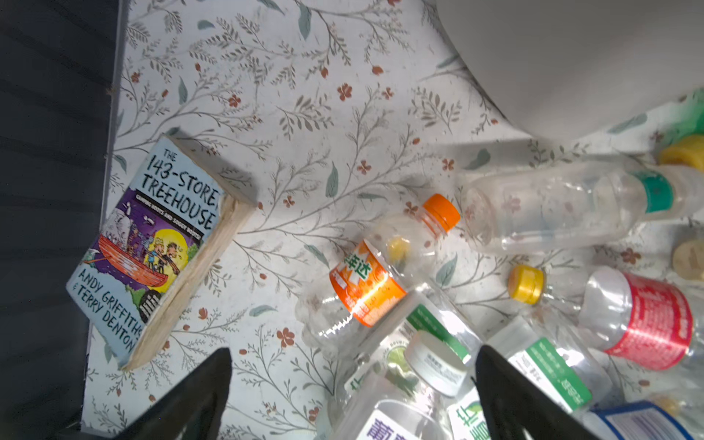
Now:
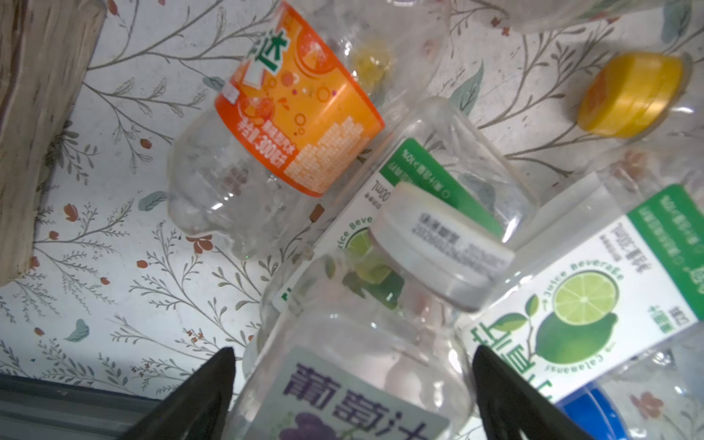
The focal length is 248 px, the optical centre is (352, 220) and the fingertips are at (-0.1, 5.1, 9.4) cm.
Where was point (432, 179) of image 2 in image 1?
[431, 324]
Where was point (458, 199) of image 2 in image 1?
[444, 335]
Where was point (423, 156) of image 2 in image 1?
[427, 313]
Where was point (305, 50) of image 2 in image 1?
[378, 273]
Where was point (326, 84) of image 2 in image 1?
[385, 285]
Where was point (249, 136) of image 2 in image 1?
[350, 304]
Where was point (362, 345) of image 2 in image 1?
[404, 413]
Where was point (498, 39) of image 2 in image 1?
[463, 243]
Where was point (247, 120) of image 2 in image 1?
[349, 297]
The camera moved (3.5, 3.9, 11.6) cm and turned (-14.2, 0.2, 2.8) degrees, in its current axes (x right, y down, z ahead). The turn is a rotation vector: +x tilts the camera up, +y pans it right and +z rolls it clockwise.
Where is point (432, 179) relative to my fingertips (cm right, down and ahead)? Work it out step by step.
Match in image 1: (431, 324)
Lens distortion: small, but non-square pixels can throw off triangulation
Depth by eye ~ 9.8 cm
Right of the camera = (x - centre x) * depth / focal length = (432 - 352) * 9.8 / 248 = 3.2 cm
Down from the camera = (y - centre y) * depth / focal length = (179 - 220) * 9.8 / 248 = -1.6 cm
From the fingertips = (right, down, depth) - fingertips = (3.2, -1.6, 9.8) - (-0.1, 5.1, 9.4) = (3.3, -6.7, 0.4) cm
Between the fingers? no
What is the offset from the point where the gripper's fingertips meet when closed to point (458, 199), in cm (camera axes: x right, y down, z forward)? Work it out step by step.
Match in image 1: (444, 335)
Lens distortion: small, but non-square pixels can throw off triangulation
Depth by eye ~ 9.7 cm
Right of the camera = (x - centre x) * depth / focal length = (458 - 352) * 9.7 / 248 = 4.1 cm
Down from the camera = (y - centre y) * depth / focal length = (199 - 220) * 9.7 / 248 = -0.8 cm
From the fingertips = (right, down, depth) - fingertips = (4.1, -0.8, 9.7) - (-0.1, 5.1, 9.4) = (4.2, -5.9, 0.3) cm
Between the fingers? no
